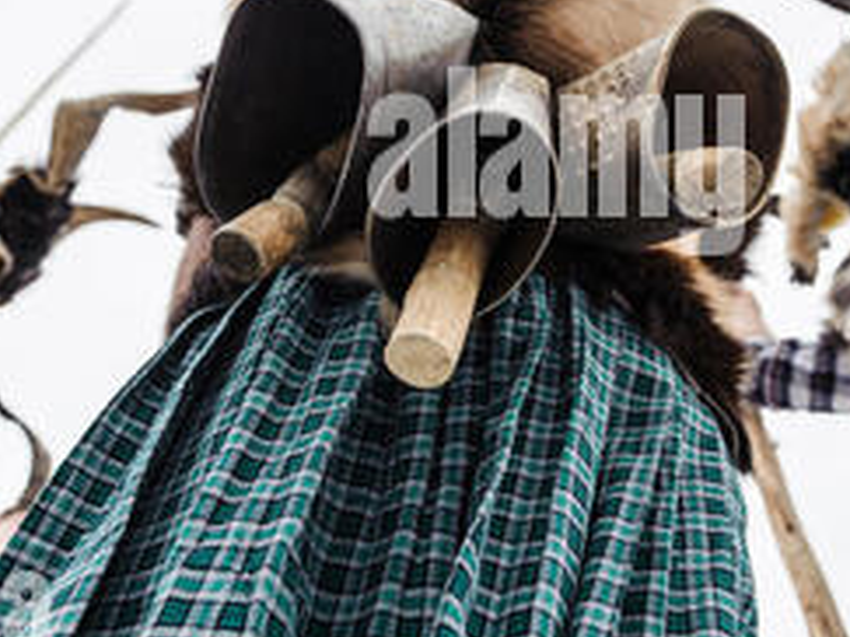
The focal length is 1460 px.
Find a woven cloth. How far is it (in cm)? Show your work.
Location: (379, 519)
Endpoints: (8, 547), (736, 491)
Apparent span = √((736 − 8)² + (547 − 491)²) = 730 px
Physical span ≈ 64.4 cm
Distance = focal length × physical span ÷ apparent span = 1460 × 64.4 ÷ 730 = 128.8 cm
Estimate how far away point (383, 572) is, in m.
1.262
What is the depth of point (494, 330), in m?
1.442
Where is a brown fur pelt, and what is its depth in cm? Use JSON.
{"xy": [529, 26], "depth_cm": 153.2}
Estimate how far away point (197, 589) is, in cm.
118.1
